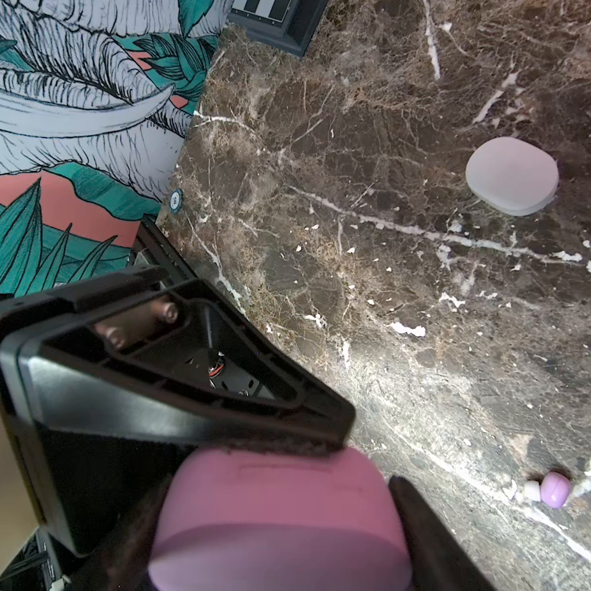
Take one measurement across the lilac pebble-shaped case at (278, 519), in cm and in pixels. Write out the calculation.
Physical size ≈ 5.2 cm
Edges: (159, 519), (399, 519)
Size in pixels = 399 - 159 = 240 px
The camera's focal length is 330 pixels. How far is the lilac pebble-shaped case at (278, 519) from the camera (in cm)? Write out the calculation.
Distance = focal length × physical size / size in pixels = 330 × 5.2 / 240 = 7.2 cm
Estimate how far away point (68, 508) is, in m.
0.101
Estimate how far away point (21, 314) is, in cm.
9.6
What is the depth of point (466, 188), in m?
0.277
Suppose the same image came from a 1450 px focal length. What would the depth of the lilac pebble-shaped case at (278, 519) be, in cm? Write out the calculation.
Distance = focal length × physical size / size in pixels = 1450 × 5.2 / 240 = 31.4 cm
